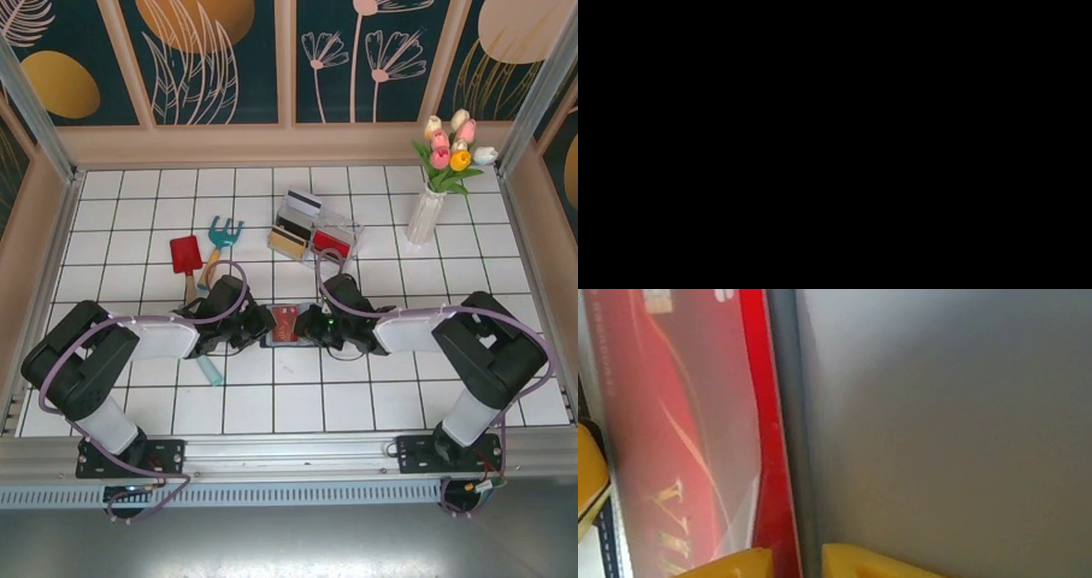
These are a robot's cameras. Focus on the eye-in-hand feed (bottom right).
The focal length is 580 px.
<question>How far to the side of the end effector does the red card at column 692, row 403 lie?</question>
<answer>left: 1.8 cm</answer>
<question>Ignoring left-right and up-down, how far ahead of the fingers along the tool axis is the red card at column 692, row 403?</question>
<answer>1.9 cm</answer>
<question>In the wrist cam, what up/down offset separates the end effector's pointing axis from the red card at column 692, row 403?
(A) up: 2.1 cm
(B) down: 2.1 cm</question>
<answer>A</answer>
